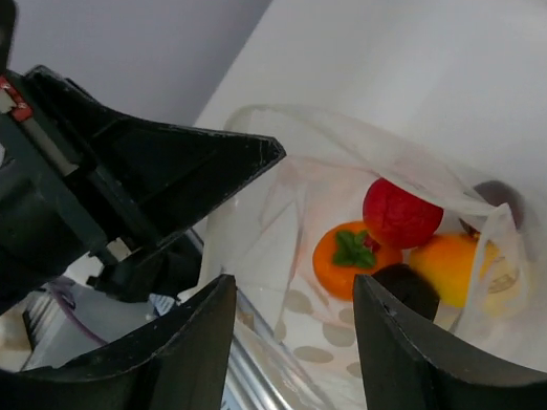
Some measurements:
If the gripper was sweeping leftward in the camera view to line up with the red fruit near (400, 220) and stopped now, which describes its error, stopped short or overshot?
1) stopped short
2) overshot

2

To bring the yellow fruit near (444, 260) within the gripper's grasp, should the gripper travel toward the camera image's left side?
1) yes
2) no

2

If air were blown at the red fruit near (400, 220) from the photo's middle outward, which way would the red fruit near (400, 220) be pushed, right or left?
1) left
2) right

2

